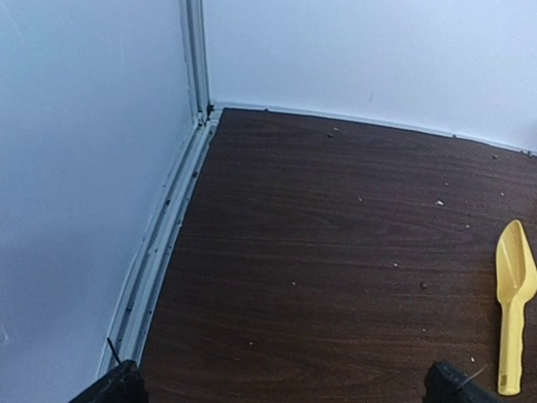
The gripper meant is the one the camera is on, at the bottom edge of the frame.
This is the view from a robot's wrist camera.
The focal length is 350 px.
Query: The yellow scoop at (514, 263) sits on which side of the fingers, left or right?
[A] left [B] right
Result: [B]
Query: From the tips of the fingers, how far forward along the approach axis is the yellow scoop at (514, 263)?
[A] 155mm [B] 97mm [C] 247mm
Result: [C]
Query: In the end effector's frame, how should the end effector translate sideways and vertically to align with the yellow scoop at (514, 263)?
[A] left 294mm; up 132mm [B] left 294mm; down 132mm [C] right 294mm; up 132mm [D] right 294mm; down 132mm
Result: [D]
